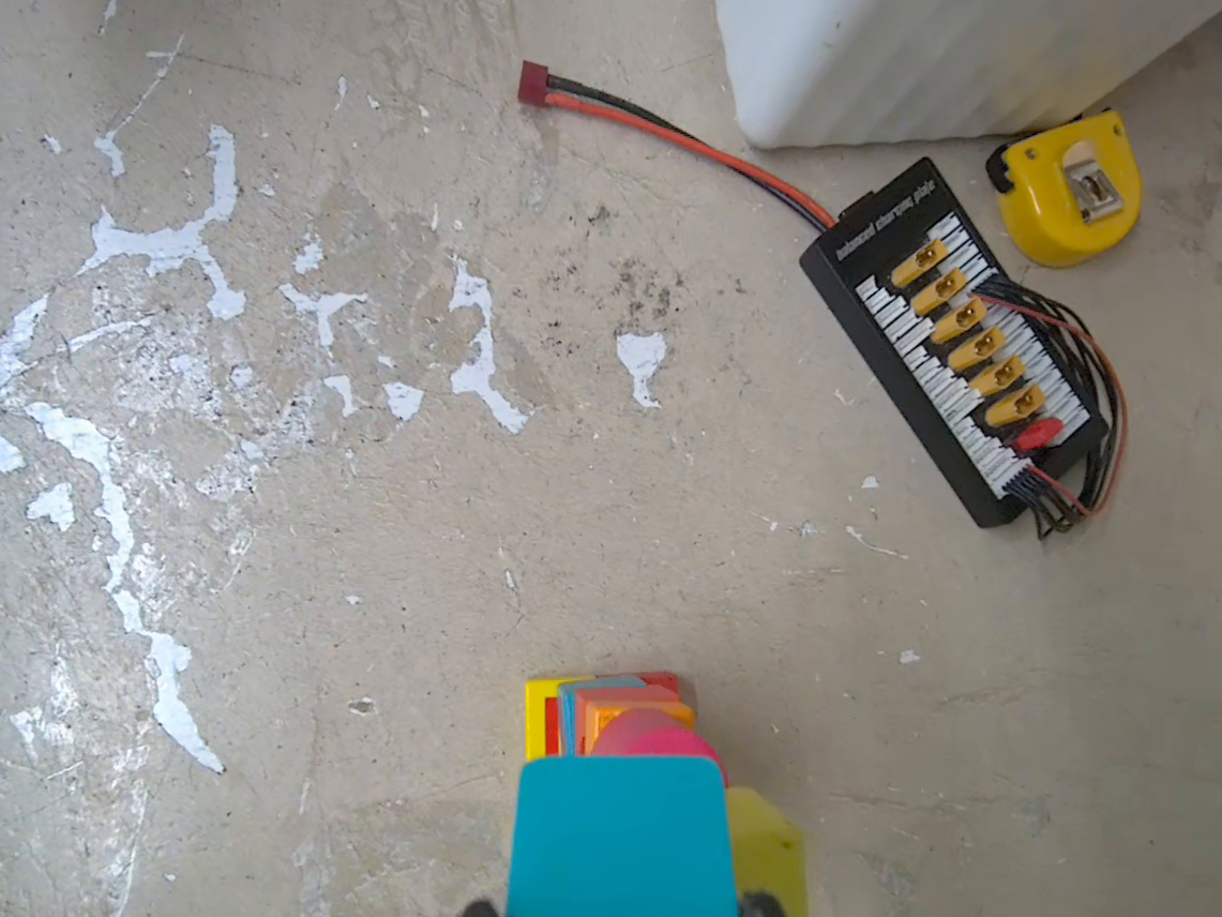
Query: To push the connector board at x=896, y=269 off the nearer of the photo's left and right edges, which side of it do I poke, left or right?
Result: Left.
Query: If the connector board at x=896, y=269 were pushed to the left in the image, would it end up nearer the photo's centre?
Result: Yes.
